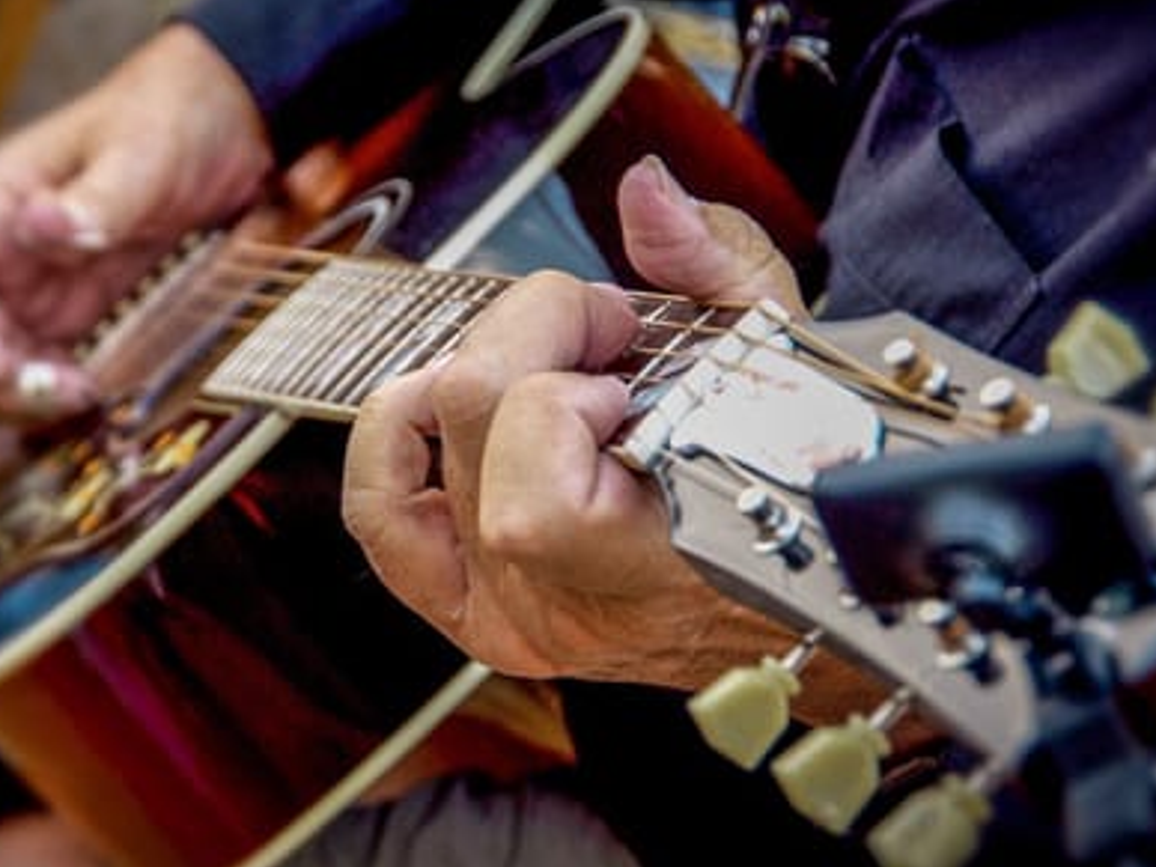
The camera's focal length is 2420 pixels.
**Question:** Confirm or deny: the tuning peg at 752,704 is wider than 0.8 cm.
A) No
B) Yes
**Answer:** B

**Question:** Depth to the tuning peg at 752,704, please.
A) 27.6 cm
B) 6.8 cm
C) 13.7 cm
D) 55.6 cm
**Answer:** D

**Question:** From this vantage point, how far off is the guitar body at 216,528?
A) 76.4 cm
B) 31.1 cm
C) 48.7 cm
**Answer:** A

